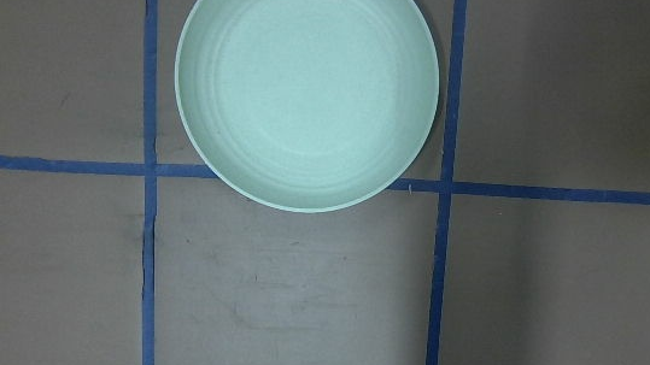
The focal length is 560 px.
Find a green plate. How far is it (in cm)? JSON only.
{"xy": [308, 76], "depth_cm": 44.3}
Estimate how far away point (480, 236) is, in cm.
46.4
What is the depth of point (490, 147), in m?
0.454
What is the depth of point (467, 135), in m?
0.452
